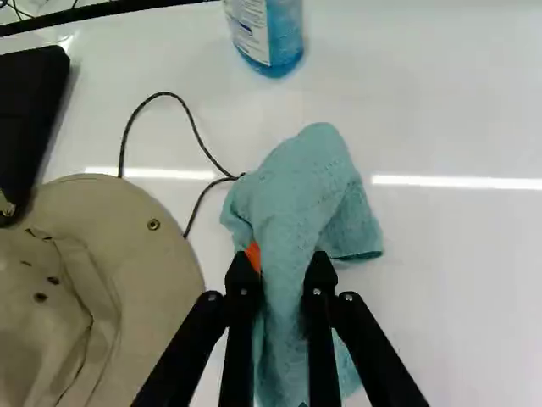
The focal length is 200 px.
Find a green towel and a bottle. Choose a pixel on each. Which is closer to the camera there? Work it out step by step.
Green towel: at (298, 191), depth ≈ 11.9 cm
Bottle: at (269, 29), depth ≈ 20.3 cm
Comparison: 11.9 < 20.3
Closer to the camera: green towel
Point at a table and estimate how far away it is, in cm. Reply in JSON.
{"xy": [461, 281], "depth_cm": 18.6}
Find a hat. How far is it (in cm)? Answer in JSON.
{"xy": [140, 255], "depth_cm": 21.2}
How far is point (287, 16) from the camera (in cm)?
19.9
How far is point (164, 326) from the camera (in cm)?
18.8
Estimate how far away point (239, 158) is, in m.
0.236
